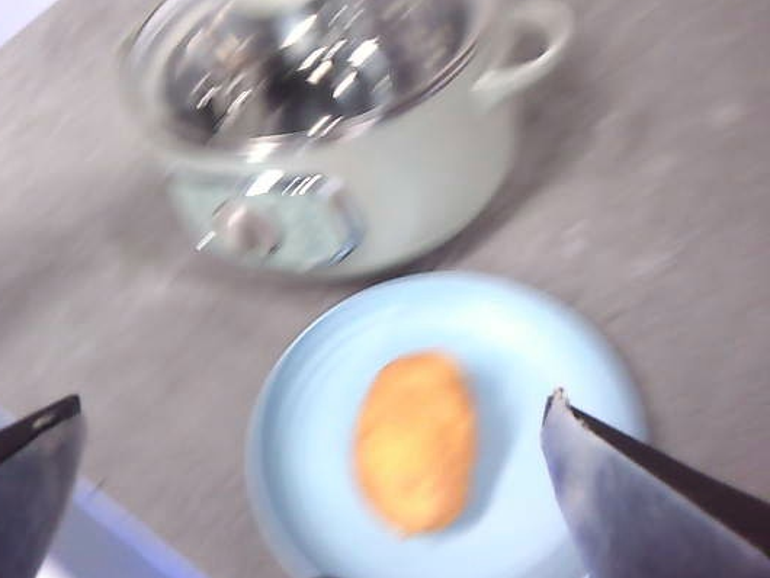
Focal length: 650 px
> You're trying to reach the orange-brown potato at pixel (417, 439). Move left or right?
Right
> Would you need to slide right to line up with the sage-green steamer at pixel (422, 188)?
Yes
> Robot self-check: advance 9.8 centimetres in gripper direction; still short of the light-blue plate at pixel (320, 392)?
Yes
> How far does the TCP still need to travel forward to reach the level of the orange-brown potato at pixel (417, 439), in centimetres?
About 14.7 centimetres
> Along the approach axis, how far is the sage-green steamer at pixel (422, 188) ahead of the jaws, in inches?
About 10.1 inches
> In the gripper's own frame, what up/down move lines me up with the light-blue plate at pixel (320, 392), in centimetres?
13.2 centimetres down
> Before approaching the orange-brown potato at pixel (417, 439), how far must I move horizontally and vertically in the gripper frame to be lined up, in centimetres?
4.8 centimetres to the right, then 10.6 centimetres down
